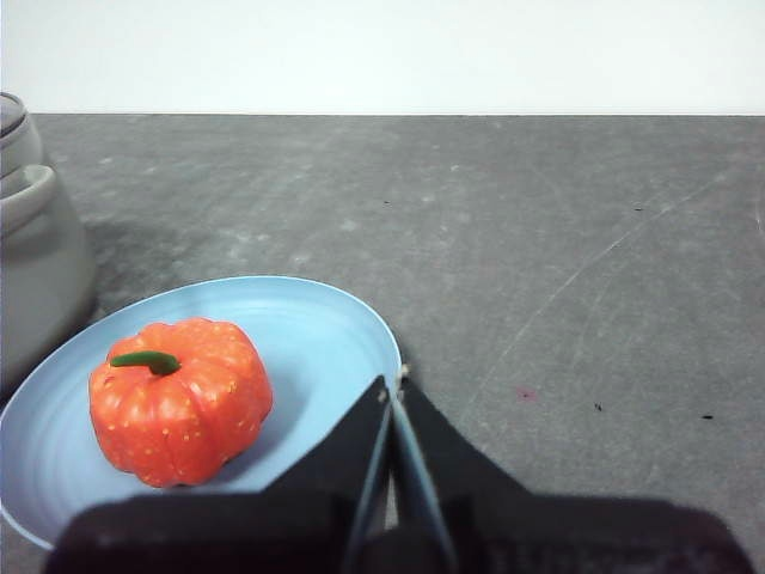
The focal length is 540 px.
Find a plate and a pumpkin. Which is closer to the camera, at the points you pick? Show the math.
Plate: at (322, 329), depth ≈ 34.2 cm
Pumpkin: at (181, 398), depth ≈ 23.0 cm
Compare the depths: 23.0 < 34.2
Answer: pumpkin
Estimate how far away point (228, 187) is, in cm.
56.5
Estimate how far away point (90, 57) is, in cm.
81.1
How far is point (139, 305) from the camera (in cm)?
34.2
